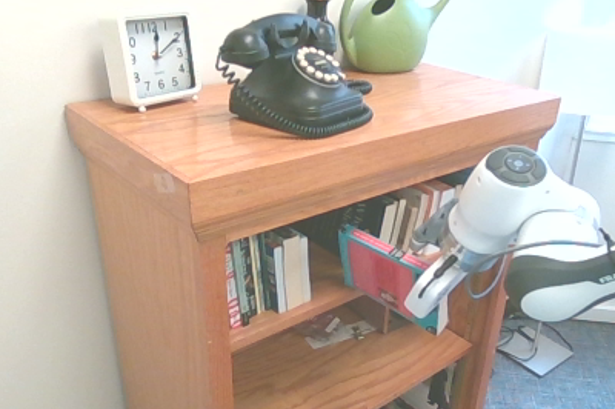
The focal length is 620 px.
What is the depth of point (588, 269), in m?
0.67
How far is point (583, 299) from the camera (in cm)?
69.2
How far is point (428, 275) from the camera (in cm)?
83.8
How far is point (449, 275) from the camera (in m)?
0.84
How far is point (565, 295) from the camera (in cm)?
69.3
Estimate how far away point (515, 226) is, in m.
0.77
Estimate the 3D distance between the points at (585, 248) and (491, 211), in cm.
11.4
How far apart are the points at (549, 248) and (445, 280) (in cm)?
16.3
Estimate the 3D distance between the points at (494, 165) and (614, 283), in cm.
18.8
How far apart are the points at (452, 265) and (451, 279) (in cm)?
1.9
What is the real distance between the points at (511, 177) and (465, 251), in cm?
13.5
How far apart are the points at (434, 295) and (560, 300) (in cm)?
18.1
